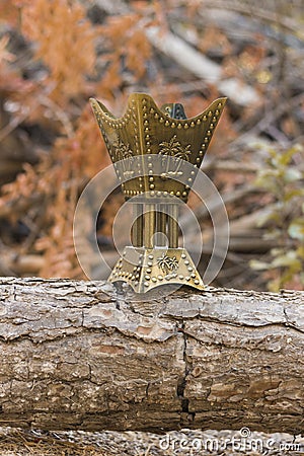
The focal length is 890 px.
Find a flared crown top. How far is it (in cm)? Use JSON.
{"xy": [155, 142], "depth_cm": 88.0}
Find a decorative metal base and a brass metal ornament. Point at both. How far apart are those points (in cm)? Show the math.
Decorative metal base: pixel (155, 269), depth ≈ 88.3 cm
Brass metal ornament: pixel (155, 182), depth ≈ 89.2 cm
Offset across the image ≈ 8.6 cm
Depth offset = 89.2 - 88.3 = 0.9 cm
Straight-line distance = sqrt(offset across the image^2 + depth offset^2) = sqrt(8.6^2 + 0.9^2) = 8.6 cm
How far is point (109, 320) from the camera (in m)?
0.87
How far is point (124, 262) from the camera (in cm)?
91.1
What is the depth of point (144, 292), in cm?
87.8
